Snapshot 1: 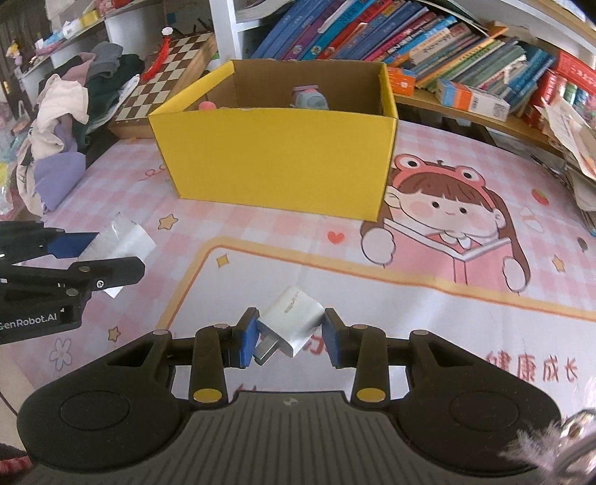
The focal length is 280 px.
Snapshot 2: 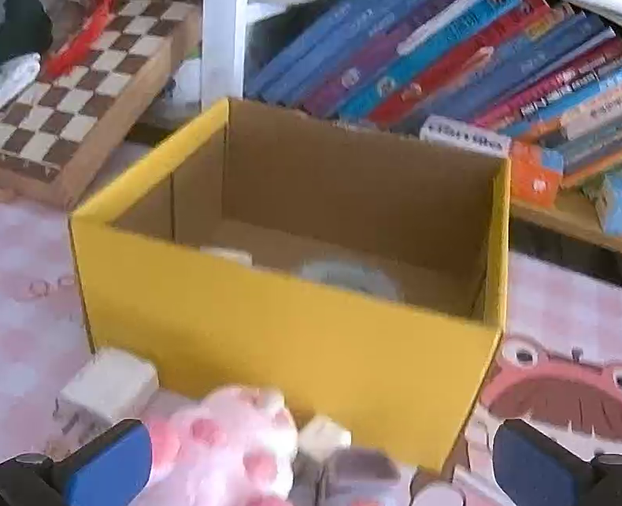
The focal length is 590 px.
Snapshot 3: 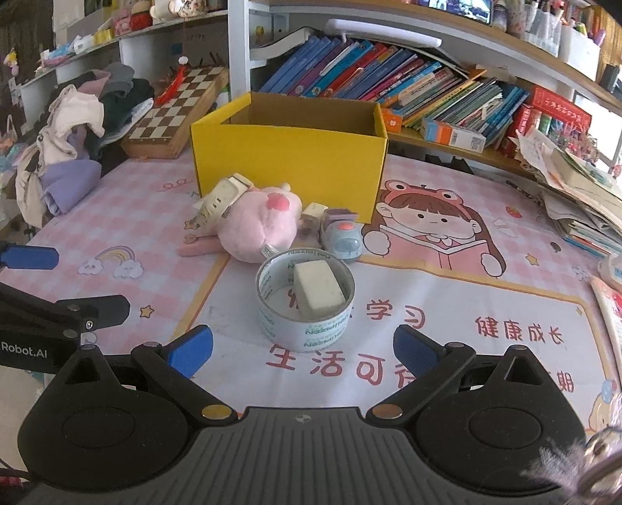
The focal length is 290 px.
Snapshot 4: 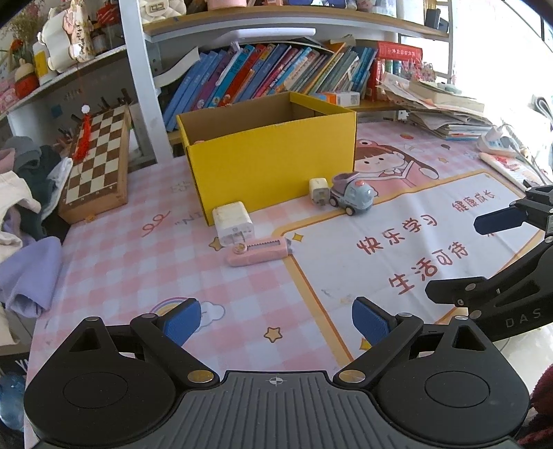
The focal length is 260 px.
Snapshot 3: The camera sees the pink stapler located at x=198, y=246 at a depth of 307 mm.
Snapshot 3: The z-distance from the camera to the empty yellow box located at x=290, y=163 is 322 mm.
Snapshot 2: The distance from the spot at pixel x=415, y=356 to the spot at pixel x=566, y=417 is 168 mm.
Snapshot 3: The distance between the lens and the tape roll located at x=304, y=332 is 212 mm.
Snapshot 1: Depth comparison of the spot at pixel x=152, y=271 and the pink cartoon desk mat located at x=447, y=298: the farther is the spot at pixel x=152, y=271.
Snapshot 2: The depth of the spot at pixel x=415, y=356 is 285 mm.
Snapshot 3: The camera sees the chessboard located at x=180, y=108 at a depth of 510 mm.
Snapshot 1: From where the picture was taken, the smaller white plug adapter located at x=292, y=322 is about 131 mm away.
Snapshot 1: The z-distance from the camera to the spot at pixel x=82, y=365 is 194 mm.
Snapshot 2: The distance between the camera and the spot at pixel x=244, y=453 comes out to 258 mm.
